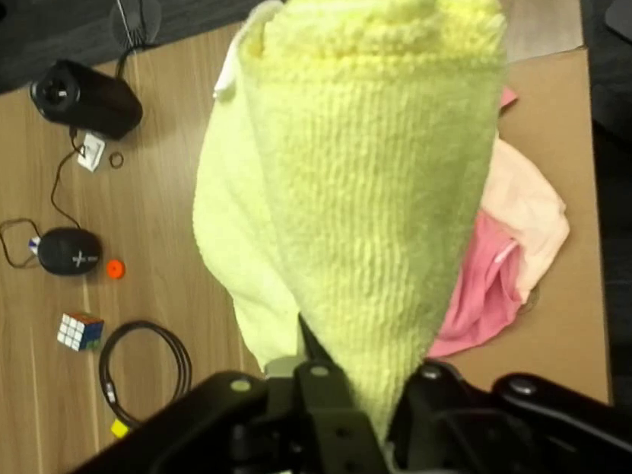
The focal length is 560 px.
(1) The puzzle cube at (x=80, y=332) and the yellow cloth at (x=369, y=186): distance? [millimetres]
Solution: 1032 millimetres.
(2) Can you estimate how wide the puzzle cube actually is? [millimetres]
Solution: 84 millimetres.
(3) Is the puzzle cube nearer the camera than the yellow cloth, or is it the reverse?
Solution: The yellow cloth.
